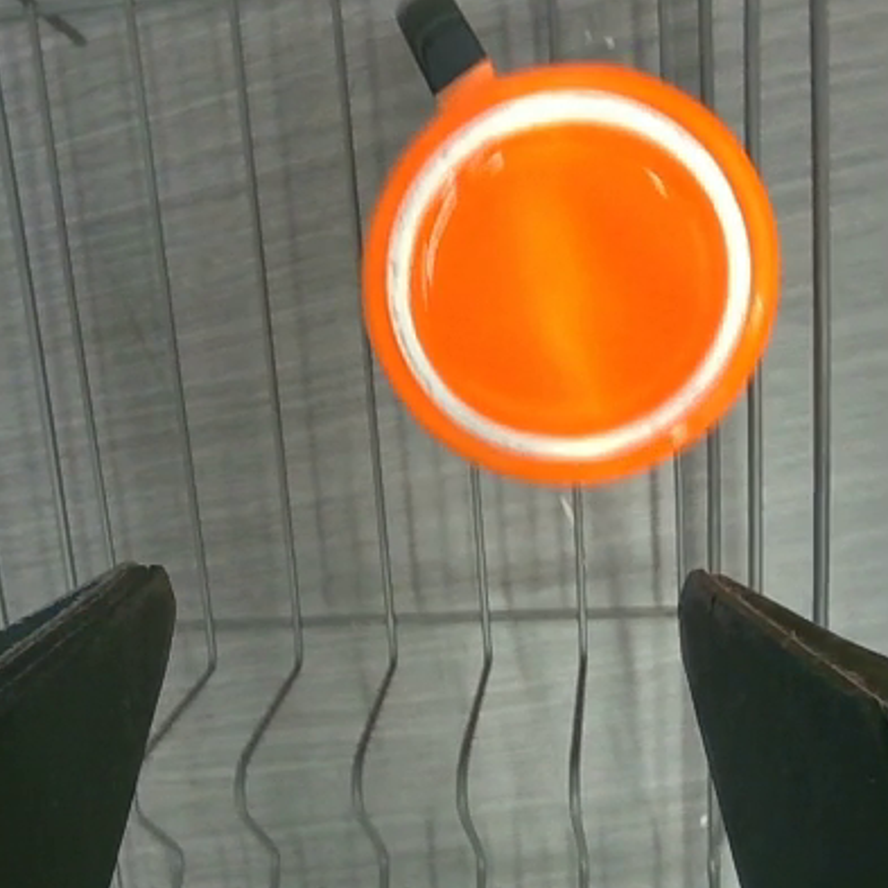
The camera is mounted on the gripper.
I need the width of the mug. (in centimeters) Format: JSON
Answer:
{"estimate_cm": 8.0}
In this picture, how far from the camera is the rack bars in centimeters? Format: JSON
Answer:
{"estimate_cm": 28.9}
Tell me the distance from the viewpoint to the mug. (in centimeters) Format: JSON
Answer:
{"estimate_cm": 17.3}
